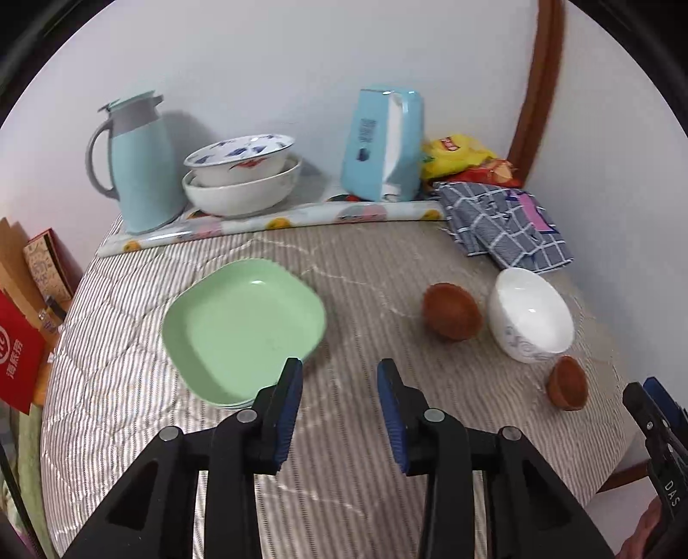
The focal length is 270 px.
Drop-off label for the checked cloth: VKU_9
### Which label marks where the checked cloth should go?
The checked cloth should go to VKU_9.

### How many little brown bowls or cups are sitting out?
Two brown ones

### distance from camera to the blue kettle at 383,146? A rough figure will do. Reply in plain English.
Close to 14 inches.

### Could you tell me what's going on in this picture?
Black gripper jaws reach in over a cloth-covered table set with assorted dishes. Along the back, near a pale wall, are a light blue jug, stacked white bowls, another light blue item with a white handle, and some colorful packets. Nothing appears to be held in the gripper yet.

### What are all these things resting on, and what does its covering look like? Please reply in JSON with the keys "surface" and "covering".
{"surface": "table", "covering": "striped, quilted-looking cloth in grey and beige"}

